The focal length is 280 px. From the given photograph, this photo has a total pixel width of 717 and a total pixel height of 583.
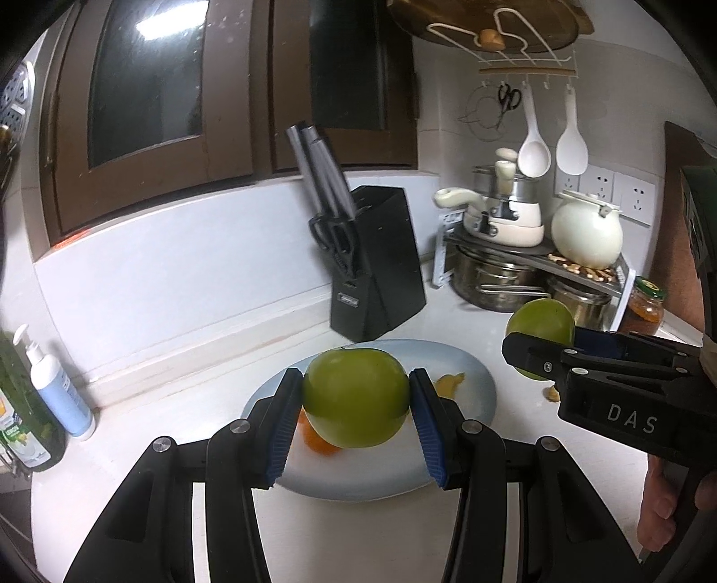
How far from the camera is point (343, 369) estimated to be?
10.3cm

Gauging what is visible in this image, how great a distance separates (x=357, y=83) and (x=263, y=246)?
391mm

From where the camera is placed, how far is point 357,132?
1.547 ft

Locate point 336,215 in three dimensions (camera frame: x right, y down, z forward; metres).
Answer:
(-0.024, -0.116, 0.343)

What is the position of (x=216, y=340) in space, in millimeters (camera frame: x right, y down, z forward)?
(-212, 54, 380)

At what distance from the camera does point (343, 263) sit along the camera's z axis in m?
0.391

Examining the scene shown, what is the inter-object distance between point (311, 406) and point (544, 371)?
109mm

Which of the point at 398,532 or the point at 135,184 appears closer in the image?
the point at 398,532

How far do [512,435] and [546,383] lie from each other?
119 mm

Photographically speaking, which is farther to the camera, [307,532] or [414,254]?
[414,254]

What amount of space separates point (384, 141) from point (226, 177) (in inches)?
13.84

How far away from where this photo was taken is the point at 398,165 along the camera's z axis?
1.844ft

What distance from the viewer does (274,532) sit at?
179 millimetres

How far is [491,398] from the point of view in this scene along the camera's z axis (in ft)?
0.945

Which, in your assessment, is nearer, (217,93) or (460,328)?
(217,93)

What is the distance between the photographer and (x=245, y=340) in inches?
16.13

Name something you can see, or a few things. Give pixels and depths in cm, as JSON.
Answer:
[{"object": "pale blue oval plate", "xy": [474, 385], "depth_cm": 32.2}, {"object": "green apple", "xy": [356, 396], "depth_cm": 9.7}]

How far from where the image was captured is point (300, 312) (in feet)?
1.500
